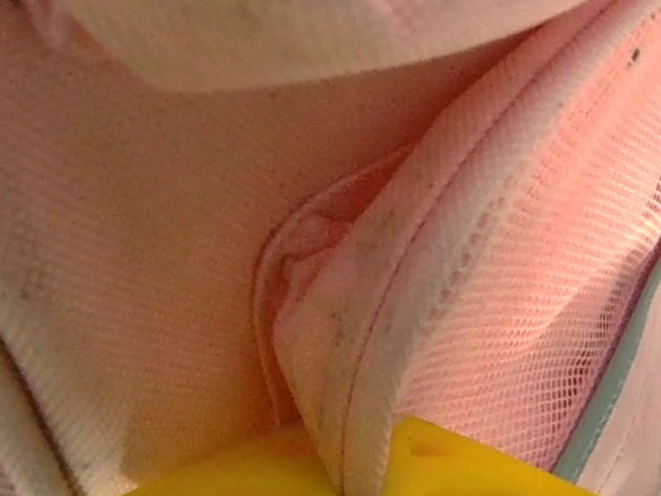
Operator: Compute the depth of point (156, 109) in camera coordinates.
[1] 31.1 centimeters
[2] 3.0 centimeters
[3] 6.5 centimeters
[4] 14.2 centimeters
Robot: 3
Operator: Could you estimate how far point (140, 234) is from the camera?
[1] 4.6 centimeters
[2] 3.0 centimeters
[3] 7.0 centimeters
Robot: 3
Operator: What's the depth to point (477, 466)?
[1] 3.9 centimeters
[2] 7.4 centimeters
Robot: 2
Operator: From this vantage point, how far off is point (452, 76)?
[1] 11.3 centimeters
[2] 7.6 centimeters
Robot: 2
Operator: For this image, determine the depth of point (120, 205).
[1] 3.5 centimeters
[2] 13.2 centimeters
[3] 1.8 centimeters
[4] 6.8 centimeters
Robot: 4
